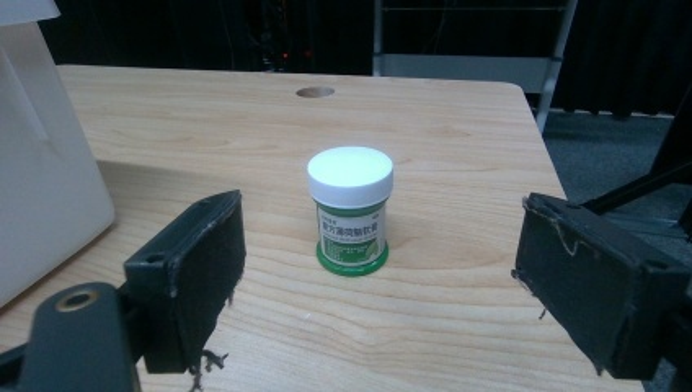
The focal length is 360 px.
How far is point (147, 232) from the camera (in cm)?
21.8
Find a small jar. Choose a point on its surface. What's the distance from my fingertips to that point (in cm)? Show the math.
Where the fingertips would meet: pixel (373, 216), depth: about 11.2 cm
Small jar: pixel (350, 170), depth: about 16.5 cm
Ahead = object depth - fingertip depth = 16.5 - 11.2 = 5.3 cm
Right of the fingertips: about -0.7 cm
Down from the fingertips: about -1.8 cm
Straight-line distance = sqrt(ahead^2 + right^2 + down^2) = sqrt(5.3^2 + (-0.7)^2 + (-1.8)^2) = 5.6 cm
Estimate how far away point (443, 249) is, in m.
0.198
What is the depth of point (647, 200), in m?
1.336
